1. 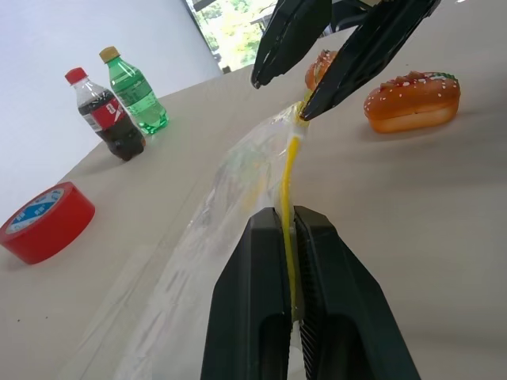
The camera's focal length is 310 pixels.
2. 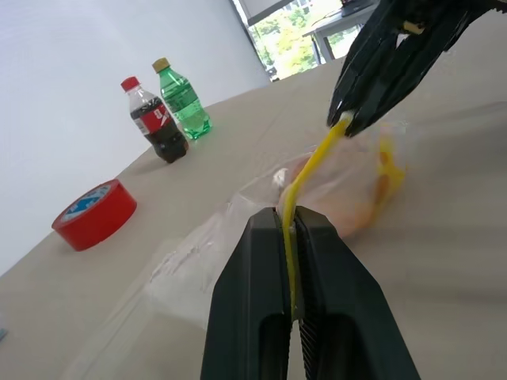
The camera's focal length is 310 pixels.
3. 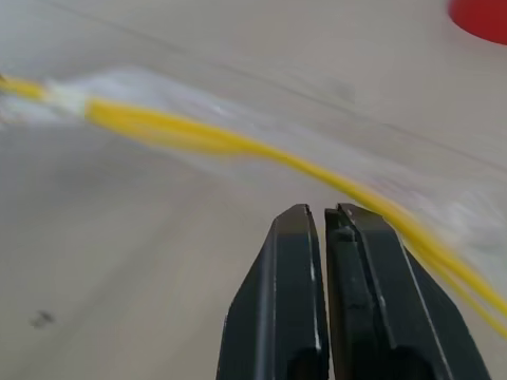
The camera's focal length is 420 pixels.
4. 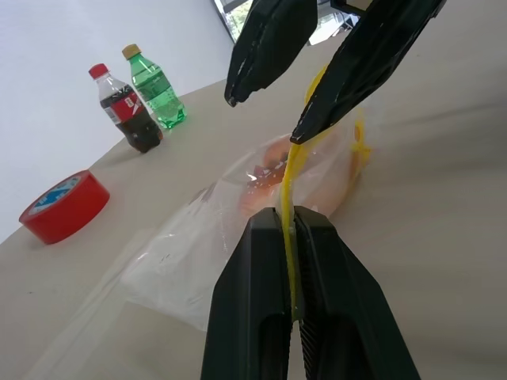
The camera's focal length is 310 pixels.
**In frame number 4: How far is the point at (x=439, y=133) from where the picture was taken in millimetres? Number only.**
233

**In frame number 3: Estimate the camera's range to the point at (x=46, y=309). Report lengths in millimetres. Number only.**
195

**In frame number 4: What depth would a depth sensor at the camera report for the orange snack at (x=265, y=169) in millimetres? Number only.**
284

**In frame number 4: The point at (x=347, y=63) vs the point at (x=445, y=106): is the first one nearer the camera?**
Yes

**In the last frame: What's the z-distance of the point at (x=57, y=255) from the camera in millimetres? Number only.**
398

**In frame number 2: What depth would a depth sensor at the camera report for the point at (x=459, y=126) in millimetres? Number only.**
253

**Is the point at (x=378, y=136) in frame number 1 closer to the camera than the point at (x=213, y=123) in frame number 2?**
Yes

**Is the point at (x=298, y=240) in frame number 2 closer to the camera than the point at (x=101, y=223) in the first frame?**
Yes

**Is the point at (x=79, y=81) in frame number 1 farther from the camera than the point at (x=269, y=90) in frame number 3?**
Yes

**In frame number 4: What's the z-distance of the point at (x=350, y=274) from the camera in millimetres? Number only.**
67

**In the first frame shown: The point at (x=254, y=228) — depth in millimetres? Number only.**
78

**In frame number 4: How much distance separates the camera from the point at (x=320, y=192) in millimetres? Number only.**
214

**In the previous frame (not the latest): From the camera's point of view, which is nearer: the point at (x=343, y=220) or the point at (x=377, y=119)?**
point at (x=343, y=220)

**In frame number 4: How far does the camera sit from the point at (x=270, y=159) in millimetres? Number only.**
297

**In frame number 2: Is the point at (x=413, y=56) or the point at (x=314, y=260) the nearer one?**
point at (x=314, y=260)

